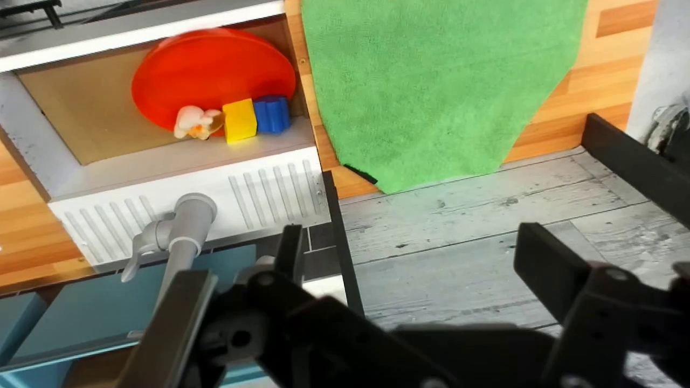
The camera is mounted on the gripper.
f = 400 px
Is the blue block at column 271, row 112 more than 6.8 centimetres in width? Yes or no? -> no
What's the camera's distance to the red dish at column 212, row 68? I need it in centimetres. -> 45.9 centimetres
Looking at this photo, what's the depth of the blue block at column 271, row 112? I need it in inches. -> 19.7 inches
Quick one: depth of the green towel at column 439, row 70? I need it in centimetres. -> 46.3 centimetres
